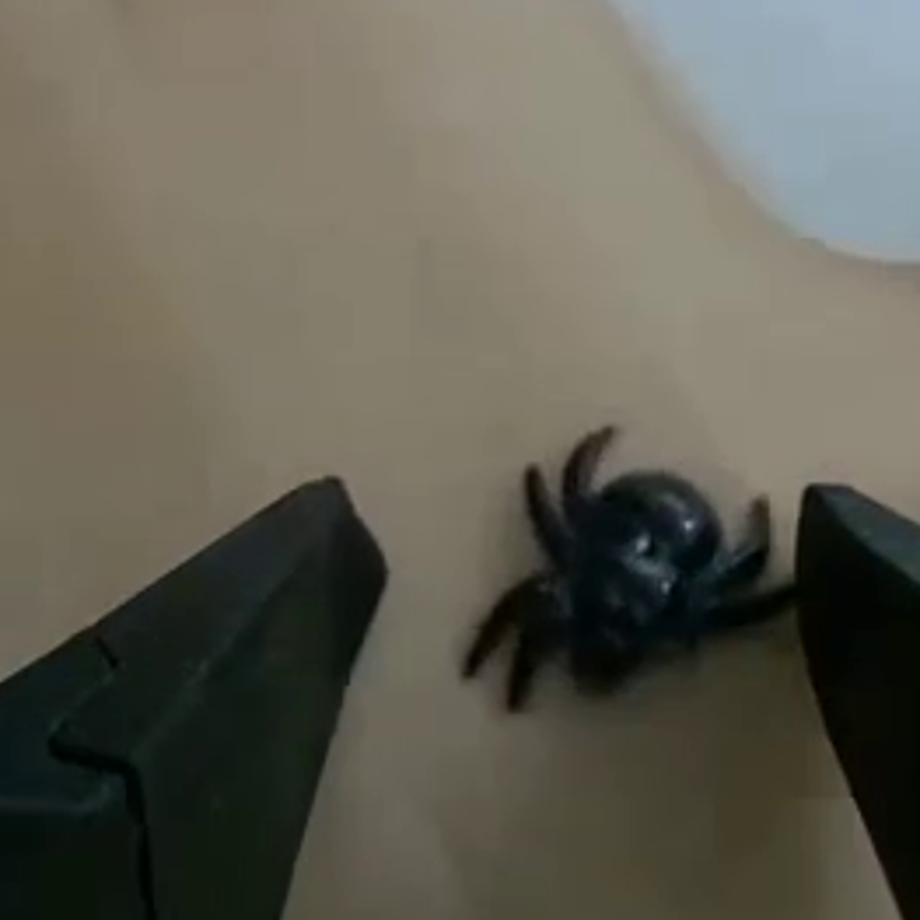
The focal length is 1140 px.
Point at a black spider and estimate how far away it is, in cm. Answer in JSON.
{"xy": [620, 568], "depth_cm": 10.8}
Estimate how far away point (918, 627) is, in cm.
8.4
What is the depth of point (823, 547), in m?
0.10
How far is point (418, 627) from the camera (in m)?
0.10
